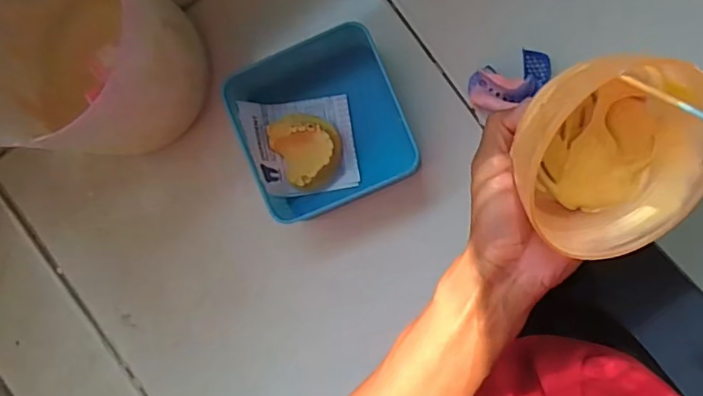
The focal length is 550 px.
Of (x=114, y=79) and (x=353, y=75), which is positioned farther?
(x=353, y=75)

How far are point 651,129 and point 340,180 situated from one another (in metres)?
0.255

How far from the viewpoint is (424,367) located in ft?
1.091

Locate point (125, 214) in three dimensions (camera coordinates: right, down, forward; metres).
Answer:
(-0.206, 0.015, 0.524)

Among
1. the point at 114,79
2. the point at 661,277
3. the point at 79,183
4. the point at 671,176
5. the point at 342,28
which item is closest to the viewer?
the point at 671,176

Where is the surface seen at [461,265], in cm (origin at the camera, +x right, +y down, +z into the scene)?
(7.1, 4.3, 34.2)

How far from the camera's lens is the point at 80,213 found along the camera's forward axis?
53.3 centimetres

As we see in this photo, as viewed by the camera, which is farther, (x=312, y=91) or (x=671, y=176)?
(x=312, y=91)

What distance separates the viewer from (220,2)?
0.523 m

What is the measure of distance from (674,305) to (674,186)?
148.5cm

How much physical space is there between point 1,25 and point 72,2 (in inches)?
3.26

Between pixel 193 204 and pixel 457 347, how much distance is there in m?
0.300

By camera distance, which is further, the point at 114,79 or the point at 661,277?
the point at 661,277

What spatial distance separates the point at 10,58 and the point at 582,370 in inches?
20.61

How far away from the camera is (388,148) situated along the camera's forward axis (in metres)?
0.489

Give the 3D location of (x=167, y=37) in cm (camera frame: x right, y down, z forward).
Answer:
(-13.9, -12.2, 43.3)

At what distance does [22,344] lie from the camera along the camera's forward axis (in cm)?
55.0

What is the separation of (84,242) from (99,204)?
0.040 meters

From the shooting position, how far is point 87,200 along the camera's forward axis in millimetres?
530

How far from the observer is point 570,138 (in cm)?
36.0

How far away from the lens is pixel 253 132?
47.9cm

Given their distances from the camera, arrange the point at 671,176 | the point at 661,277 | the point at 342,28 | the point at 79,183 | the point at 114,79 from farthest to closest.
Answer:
the point at 661,277
the point at 79,183
the point at 342,28
the point at 114,79
the point at 671,176

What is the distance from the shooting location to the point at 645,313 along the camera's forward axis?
1.614 metres
